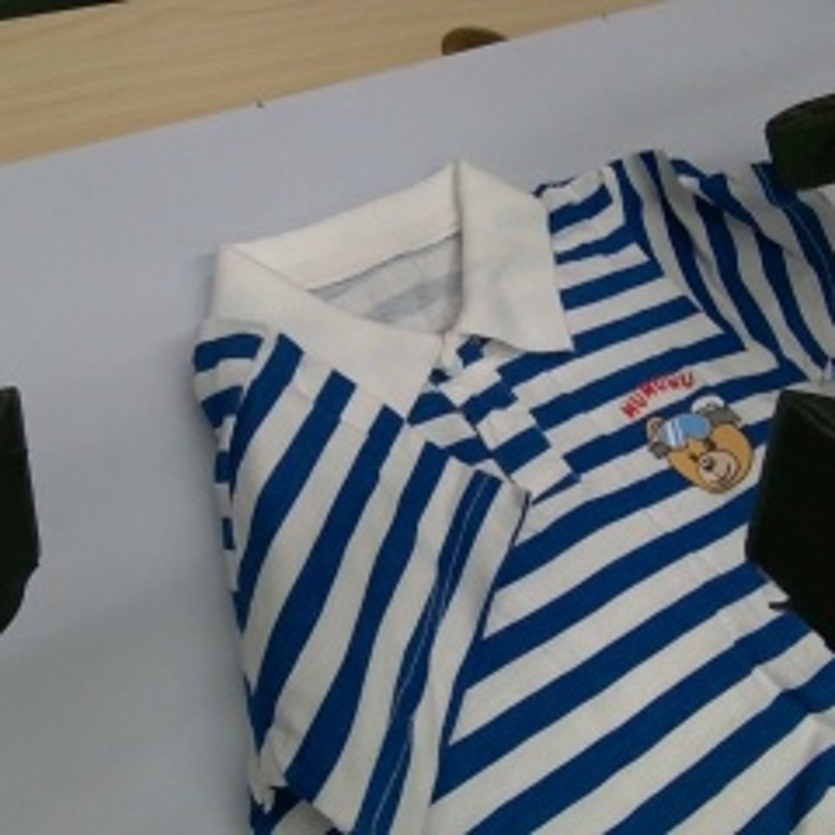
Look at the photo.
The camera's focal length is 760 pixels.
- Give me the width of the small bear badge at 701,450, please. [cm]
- 3.1 centimeters
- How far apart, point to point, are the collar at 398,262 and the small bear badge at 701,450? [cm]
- 12.6 centimeters
